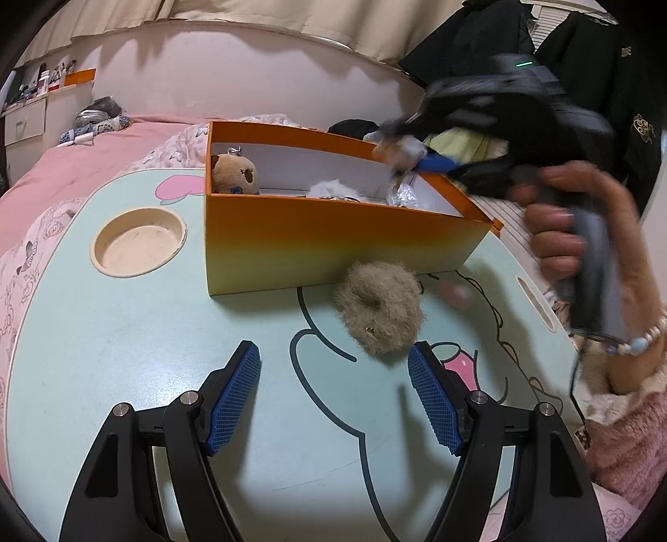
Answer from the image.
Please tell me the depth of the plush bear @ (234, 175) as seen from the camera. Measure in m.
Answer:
0.157 metres
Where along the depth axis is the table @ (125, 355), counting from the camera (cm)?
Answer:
9.1 centimetres
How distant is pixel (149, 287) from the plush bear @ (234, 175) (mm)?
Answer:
92 millimetres
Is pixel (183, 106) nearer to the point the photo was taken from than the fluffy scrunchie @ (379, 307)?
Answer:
no
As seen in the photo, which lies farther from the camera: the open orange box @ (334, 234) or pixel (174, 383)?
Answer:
the open orange box @ (334, 234)
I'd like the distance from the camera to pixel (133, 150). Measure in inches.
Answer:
25.6 inches
